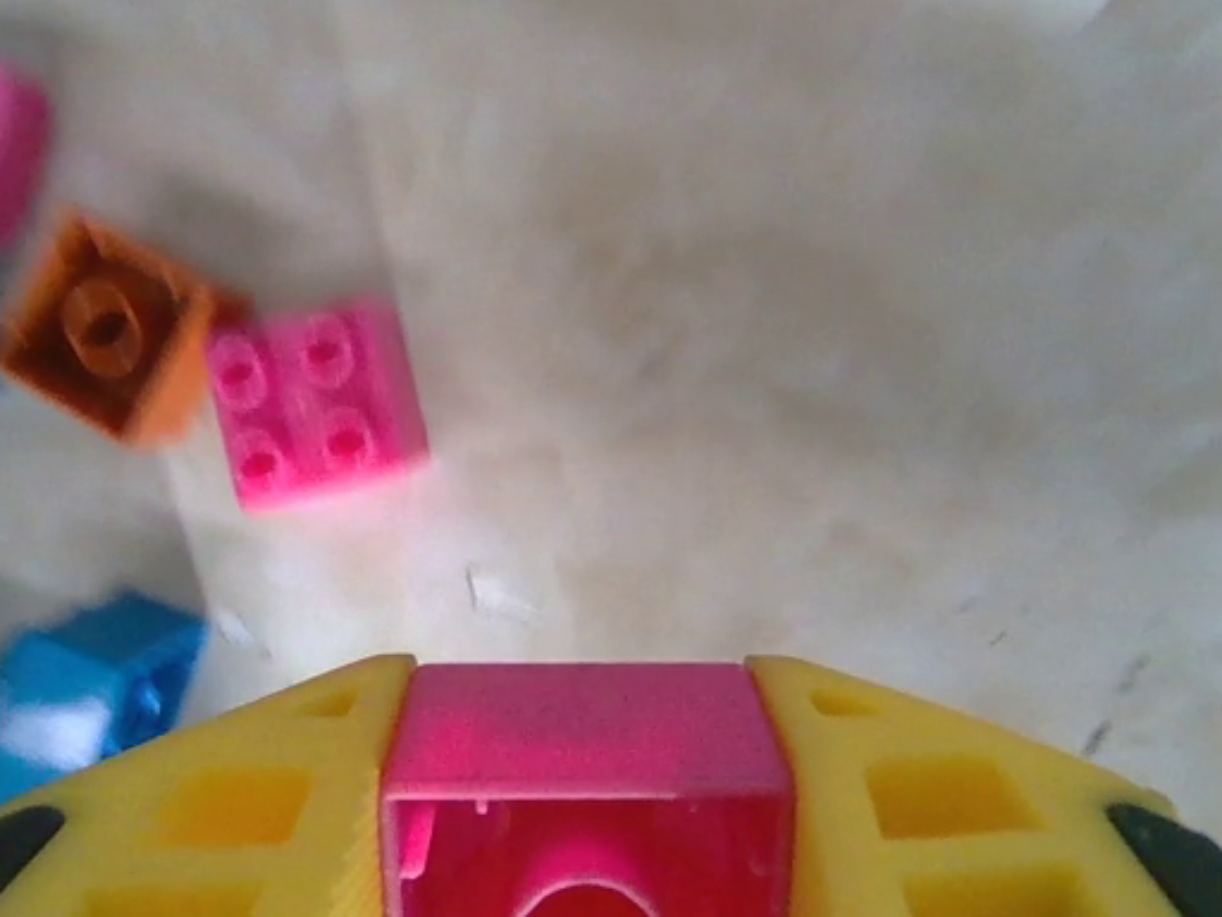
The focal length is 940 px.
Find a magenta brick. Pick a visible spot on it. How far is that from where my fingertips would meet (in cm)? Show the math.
Where the fingertips would meet: at (567, 709), depth ~ 9.3 cm
Magenta brick: at (318, 414), depth ~ 16.3 cm
Forward = object depth - fingertip depth = 16.3 - 9.3 = 7.0 cm
Right of the fingertips ~ -4.3 cm
Down from the fingertips ~ -2.5 cm
Straight-line distance = sqrt(forward**2 + right**2 + down**2) = sqrt(7.0**2 + (-4.3)**2 + (-2.5)**2) = 8.6 cm
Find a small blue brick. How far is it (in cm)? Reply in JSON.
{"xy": [91, 684], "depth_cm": 15.5}
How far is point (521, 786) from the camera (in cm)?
7.1
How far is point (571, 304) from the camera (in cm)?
18.1
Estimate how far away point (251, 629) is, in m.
0.185
